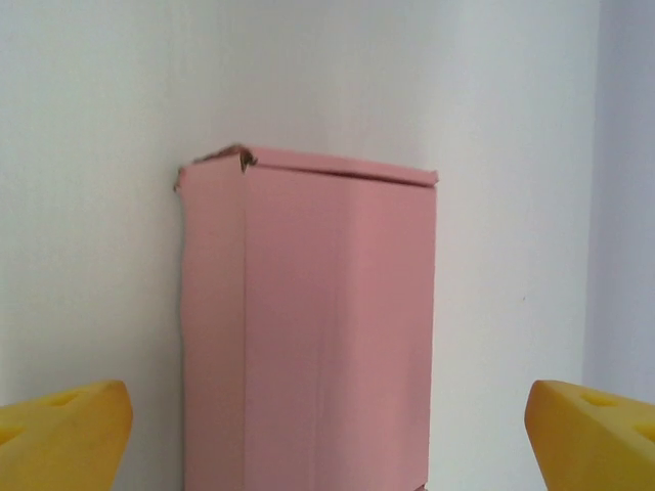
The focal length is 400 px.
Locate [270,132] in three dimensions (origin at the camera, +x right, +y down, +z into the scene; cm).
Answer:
(-2.5, -4.8, 17.1)

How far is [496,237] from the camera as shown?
31.3 cm

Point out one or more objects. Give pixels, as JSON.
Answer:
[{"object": "box", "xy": [317, 317]}]

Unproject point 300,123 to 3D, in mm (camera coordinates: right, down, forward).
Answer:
(-13, -55, 182)

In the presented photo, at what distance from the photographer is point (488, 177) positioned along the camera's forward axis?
0.30 m

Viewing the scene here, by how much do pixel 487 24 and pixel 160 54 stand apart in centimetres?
24.8

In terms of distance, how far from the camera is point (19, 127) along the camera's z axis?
115 mm

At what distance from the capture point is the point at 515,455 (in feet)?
1.17

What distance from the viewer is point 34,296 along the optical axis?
0.12 m

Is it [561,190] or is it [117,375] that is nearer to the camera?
[117,375]

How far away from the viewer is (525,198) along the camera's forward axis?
0.34 meters

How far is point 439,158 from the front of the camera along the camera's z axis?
0.838 ft

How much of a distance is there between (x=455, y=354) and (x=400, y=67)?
19.3 centimetres

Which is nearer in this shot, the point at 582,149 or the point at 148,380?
the point at 148,380

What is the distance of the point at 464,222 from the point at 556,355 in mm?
234

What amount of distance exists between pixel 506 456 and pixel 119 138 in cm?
37.9

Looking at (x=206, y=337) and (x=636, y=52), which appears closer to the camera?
(x=206, y=337)

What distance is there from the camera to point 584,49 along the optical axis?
1.402 ft
